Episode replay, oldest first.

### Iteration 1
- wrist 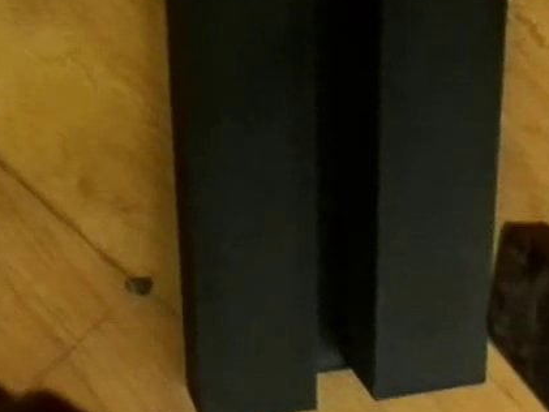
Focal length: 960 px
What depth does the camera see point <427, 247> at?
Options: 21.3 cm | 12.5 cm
21.3 cm

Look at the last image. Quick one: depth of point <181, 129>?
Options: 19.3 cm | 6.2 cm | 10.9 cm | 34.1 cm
19.3 cm


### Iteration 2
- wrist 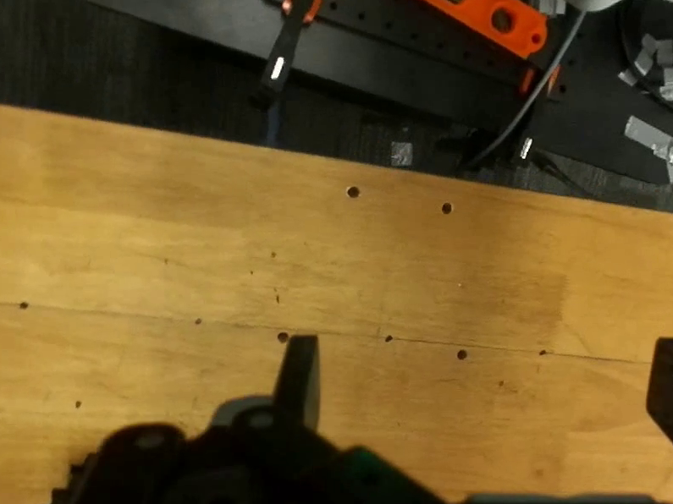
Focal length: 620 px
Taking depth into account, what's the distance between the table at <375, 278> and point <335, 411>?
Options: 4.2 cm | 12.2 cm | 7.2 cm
12.2 cm

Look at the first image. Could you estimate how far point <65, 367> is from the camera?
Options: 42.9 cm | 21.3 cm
21.3 cm

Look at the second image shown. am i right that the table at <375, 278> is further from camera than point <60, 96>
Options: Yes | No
No

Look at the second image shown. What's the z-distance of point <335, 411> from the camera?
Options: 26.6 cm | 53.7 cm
53.7 cm

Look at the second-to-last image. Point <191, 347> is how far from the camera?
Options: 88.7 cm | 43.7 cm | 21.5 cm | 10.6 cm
21.5 cm

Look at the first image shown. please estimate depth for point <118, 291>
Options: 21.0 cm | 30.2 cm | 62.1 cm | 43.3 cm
21.0 cm

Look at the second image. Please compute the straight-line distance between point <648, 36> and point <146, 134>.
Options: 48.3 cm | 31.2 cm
48.3 cm

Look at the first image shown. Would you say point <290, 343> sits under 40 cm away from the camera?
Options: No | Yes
Yes

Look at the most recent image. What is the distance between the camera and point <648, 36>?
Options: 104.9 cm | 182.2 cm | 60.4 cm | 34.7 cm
60.4 cm

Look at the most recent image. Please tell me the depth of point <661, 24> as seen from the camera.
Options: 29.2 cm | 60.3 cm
60.3 cm

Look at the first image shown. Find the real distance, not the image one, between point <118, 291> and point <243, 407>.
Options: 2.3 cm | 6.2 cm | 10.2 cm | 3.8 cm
3.8 cm

